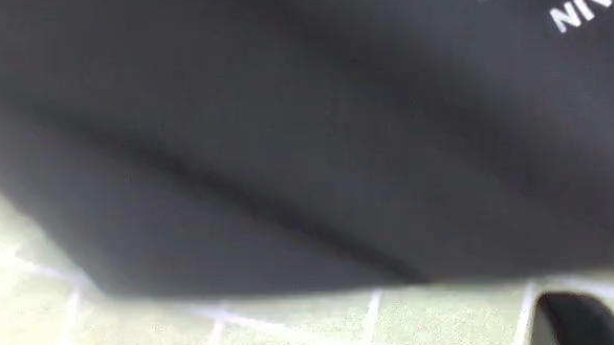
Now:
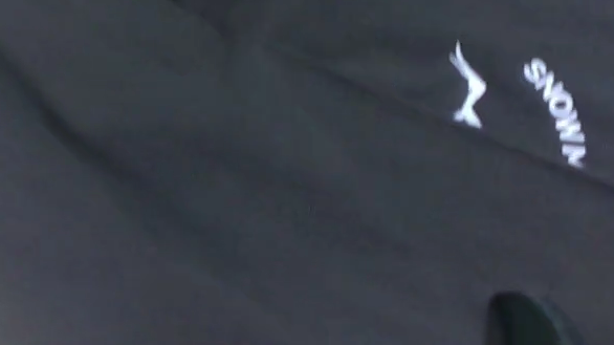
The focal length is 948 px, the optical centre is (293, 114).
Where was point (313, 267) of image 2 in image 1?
[354, 2]
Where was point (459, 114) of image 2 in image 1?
out of view
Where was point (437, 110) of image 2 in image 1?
out of view
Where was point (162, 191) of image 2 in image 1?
out of view
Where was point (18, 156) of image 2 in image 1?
out of view
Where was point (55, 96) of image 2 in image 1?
out of view
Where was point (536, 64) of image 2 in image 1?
out of view
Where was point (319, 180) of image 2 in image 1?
out of view
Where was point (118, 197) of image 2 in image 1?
out of view
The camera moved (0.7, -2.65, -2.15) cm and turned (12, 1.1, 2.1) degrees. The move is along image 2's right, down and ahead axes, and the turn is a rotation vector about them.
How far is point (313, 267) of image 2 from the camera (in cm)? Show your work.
Same point in image 1: (354, 2)
Lens distortion: small
With the camera's turn undone = (354, 2) rotated by (-12, -1.1, -2.1) degrees = (335, 199)
Shift in y = 199 − 267 = -68 px
Pixels from centre = 199 − 114 = 85 px
Depth = (focal length × move down − pixels from centre × move ahead) ÷ shift = (948 × (-2.65) − 85 × (-2.15)) ÷ (-68) = (-2512.2 − (-182.75)) ÷ (-68) = -2329.45 ÷ (-68) = 34.3 cm
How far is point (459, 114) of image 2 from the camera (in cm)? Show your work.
Same point in image 1: out of view, so can't triangulate
Depth by eye ≈ 37.0 cm
